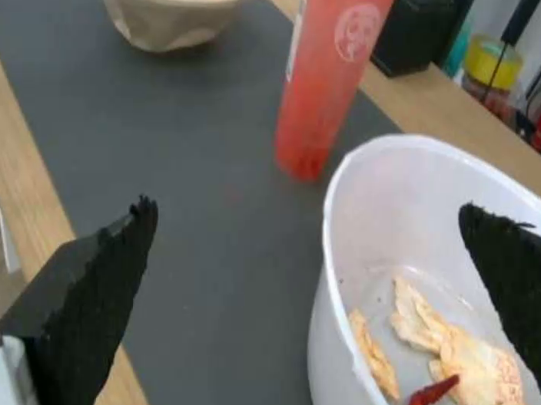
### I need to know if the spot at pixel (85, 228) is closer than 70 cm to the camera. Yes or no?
yes

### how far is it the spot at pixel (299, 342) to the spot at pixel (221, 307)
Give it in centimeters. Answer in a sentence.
I'd say 6.6 cm.

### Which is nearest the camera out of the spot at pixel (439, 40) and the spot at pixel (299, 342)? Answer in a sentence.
The nearer one is the spot at pixel (299, 342).

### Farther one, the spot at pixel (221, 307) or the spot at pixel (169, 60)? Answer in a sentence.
The spot at pixel (169, 60), it's more distant.

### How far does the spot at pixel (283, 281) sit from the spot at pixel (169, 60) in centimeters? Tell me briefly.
27.2 cm or so.

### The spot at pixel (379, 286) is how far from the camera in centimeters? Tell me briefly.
About 31.8 cm.

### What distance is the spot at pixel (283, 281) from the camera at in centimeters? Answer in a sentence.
I'd say 32.8 cm.

